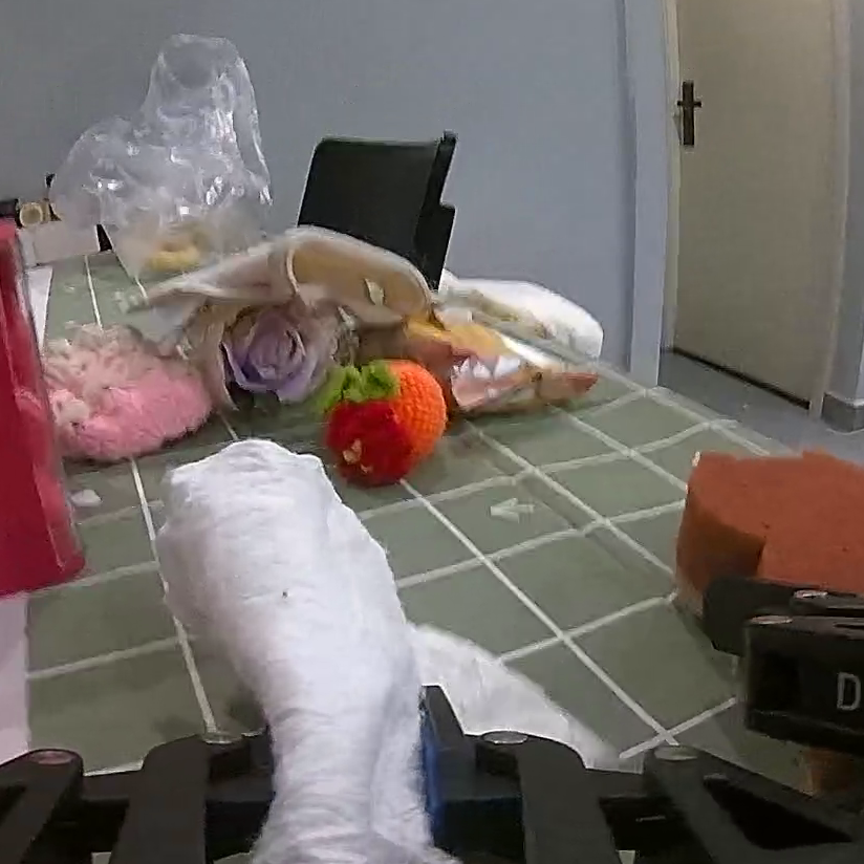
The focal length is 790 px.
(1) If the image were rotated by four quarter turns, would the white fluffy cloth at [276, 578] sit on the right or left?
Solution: left
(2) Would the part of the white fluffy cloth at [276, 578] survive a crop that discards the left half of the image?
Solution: no
